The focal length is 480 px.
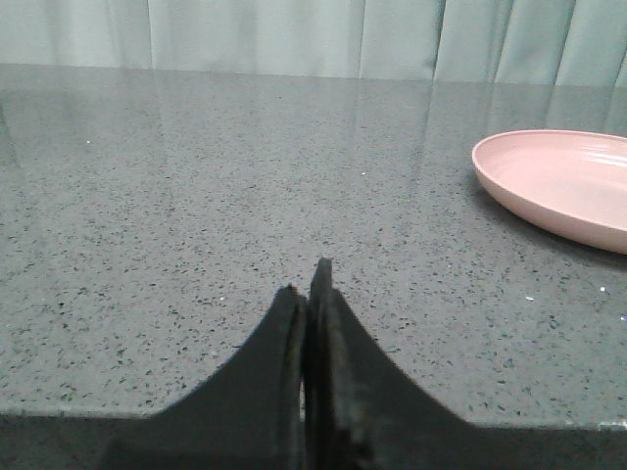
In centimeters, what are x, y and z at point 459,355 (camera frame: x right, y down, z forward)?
(6.4, 6.3, 21.4)

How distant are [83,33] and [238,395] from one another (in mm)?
794

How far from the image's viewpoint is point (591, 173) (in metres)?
0.400

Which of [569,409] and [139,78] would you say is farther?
[139,78]

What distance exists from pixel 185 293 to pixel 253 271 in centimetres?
3.8

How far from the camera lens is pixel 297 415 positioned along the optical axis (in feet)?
0.273

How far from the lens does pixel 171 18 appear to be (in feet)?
2.336

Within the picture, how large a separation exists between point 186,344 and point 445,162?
11.73 inches

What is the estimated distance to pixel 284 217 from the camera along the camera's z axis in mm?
324

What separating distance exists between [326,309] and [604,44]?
81.4 centimetres

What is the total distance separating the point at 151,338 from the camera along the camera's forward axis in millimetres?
217

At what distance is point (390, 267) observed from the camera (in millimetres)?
274

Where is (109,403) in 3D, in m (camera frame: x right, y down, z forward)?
(-0.078, 0.073, 0.184)

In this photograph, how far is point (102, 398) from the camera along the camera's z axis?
18.7cm

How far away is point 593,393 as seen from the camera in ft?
0.646

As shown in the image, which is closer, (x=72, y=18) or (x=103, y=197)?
(x=103, y=197)

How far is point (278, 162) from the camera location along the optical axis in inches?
16.50

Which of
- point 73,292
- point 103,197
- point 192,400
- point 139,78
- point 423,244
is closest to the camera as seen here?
point 192,400

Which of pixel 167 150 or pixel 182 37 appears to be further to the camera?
pixel 182 37

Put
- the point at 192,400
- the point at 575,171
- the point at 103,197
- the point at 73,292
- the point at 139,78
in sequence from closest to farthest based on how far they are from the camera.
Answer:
the point at 192,400 < the point at 73,292 < the point at 103,197 < the point at 575,171 < the point at 139,78

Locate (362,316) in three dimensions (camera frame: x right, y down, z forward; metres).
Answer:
(0.024, 0.051, 0.235)

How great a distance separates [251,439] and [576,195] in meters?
0.373

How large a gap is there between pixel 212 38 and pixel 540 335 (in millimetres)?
648
